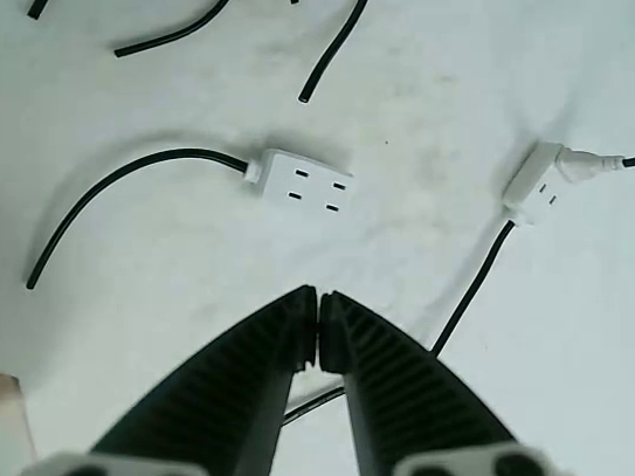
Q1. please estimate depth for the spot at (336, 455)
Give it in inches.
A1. About 13.2 in

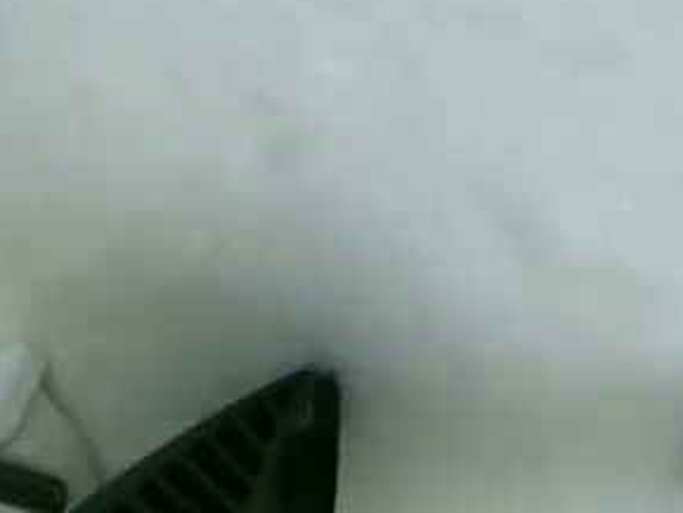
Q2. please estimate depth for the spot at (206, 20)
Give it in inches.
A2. About 5.3 in

